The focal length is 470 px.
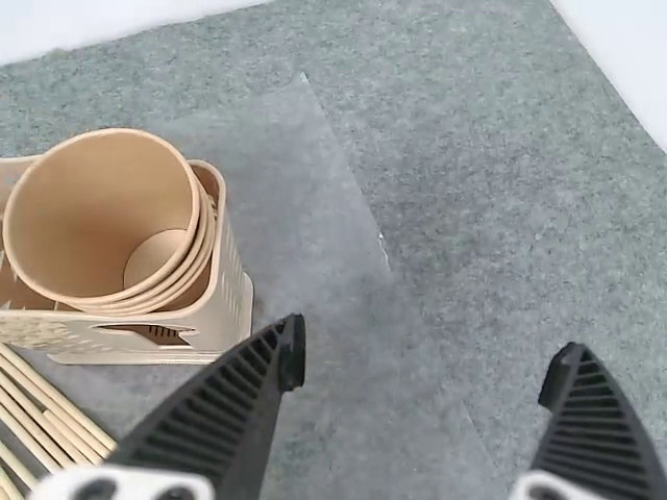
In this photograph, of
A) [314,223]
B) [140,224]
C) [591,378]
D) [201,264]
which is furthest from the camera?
[314,223]

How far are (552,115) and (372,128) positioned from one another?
0.176m

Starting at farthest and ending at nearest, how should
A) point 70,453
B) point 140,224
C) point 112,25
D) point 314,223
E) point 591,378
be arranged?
point 112,25, point 314,223, point 70,453, point 140,224, point 591,378

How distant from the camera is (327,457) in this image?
1.069 ft

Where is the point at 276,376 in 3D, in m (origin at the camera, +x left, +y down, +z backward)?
(0.016, 0.030, -0.111)

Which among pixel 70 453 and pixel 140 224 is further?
pixel 70 453

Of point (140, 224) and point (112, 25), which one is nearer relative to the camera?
point (140, 224)

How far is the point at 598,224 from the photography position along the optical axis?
41.2 cm

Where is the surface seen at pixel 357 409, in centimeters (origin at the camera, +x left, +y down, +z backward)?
(-1.0, 11.5, -33.9)

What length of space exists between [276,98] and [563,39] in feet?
1.006

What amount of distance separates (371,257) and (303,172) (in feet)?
0.316

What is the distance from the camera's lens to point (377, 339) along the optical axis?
358 millimetres

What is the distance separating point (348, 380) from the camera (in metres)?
0.346

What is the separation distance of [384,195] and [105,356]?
0.244 meters

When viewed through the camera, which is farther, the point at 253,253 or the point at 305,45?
the point at 305,45

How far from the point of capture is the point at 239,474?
84 mm

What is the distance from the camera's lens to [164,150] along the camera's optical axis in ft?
0.635

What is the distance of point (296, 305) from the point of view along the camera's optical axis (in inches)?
14.27

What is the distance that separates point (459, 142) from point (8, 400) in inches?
16.02

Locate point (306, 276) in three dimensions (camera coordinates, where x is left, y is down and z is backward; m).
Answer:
(0.030, 0.021, -0.372)

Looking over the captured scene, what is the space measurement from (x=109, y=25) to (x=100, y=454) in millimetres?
371

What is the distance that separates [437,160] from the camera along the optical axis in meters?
0.421

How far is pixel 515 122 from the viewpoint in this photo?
44.5 cm
